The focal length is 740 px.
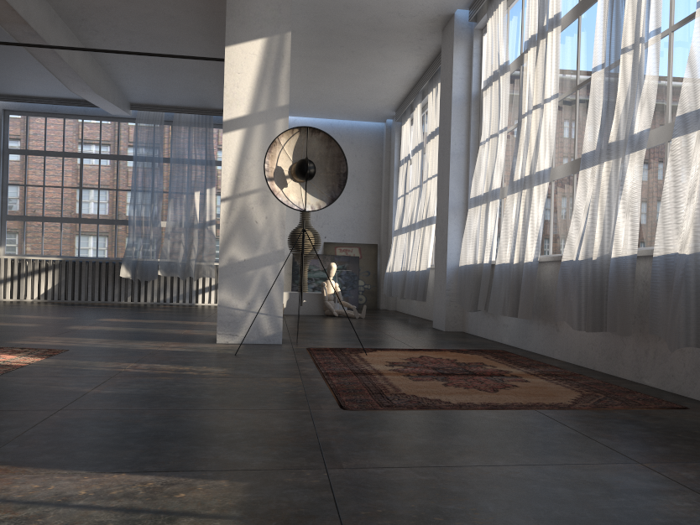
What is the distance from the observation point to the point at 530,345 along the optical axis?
6.73 meters

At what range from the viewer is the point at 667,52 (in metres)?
4.71

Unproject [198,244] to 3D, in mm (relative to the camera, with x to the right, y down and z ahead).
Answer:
(-3001, -353, 15139)

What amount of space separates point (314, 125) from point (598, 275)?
461 inches

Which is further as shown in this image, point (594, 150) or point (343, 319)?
point (343, 319)

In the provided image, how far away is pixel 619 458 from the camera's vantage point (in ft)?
8.52

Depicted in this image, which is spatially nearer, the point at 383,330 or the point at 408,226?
the point at 383,330

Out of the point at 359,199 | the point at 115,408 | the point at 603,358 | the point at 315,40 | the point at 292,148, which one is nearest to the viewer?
the point at 115,408

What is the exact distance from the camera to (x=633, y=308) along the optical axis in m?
4.79

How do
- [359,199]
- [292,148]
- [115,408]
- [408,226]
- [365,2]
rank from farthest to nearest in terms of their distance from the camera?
[359,199]
[408,226]
[365,2]
[292,148]
[115,408]

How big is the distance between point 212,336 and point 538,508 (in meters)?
5.88

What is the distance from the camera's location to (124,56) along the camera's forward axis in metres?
12.0

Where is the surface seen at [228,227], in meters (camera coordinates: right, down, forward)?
(-1.09, -0.31, 6.88)

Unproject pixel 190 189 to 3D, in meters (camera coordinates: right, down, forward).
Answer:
(-3.22, -1.47, 15.46)

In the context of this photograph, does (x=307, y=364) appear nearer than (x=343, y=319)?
Yes

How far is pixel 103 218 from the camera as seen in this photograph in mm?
15444

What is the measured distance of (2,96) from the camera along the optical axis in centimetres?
1504

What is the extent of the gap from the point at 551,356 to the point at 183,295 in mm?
10383

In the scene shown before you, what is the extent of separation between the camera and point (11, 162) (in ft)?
50.1

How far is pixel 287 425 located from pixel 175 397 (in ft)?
2.96

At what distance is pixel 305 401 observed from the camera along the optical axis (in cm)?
374

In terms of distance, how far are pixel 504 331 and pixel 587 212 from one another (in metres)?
2.56

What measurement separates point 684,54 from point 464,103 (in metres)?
4.85
